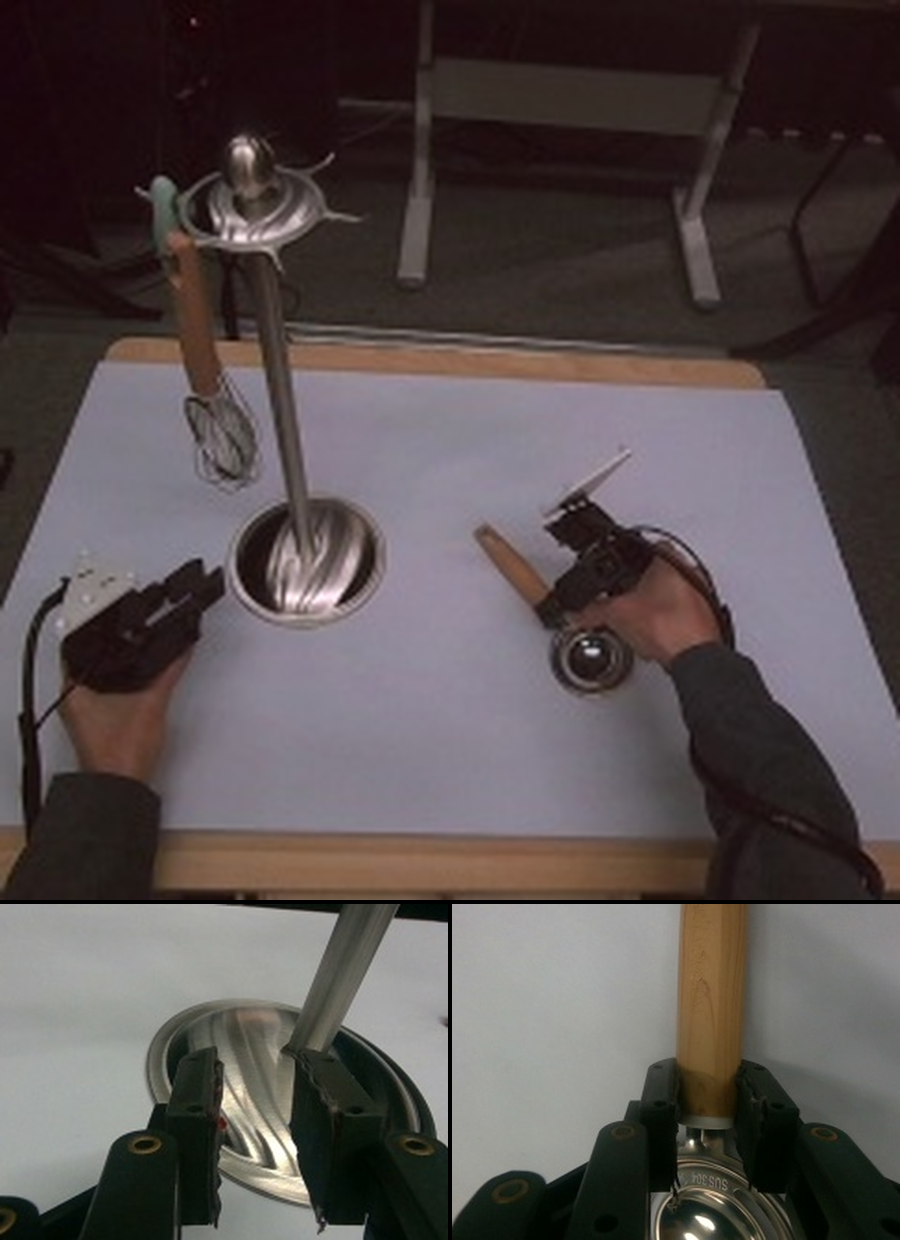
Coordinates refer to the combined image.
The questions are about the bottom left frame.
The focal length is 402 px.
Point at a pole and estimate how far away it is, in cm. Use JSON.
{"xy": [344, 950], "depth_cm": 15.5}
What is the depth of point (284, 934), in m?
0.38
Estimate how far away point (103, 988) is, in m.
0.24
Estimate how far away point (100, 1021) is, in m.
0.21
